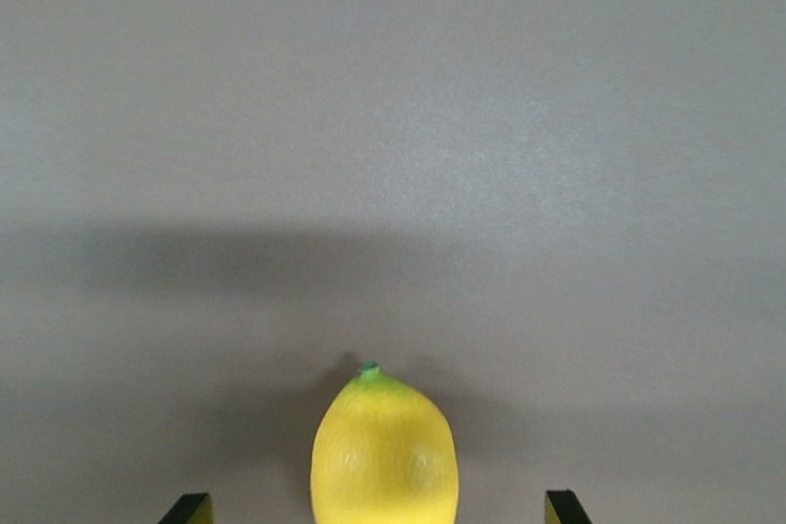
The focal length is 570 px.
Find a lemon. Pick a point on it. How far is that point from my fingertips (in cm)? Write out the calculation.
Where the fingertips would meet: pixel (380, 499), depth ≈ 16.4 cm
Lemon: pixel (385, 475), depth ≈ 20.3 cm
Ahead = object depth − fingertip depth = 20.3 − 16.4 = 3.9 cm
Right of the fingertips ≈ -0.1 cm
Down from the fingertips ≈ 0.5 cm
Straight-line distance = √(ahead² + right² + down²) = √(3.9² + (-0.1)² + 0.5²) = 3.9 cm
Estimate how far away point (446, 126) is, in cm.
23.7
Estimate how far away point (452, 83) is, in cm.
23.5
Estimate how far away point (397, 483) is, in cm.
20.2
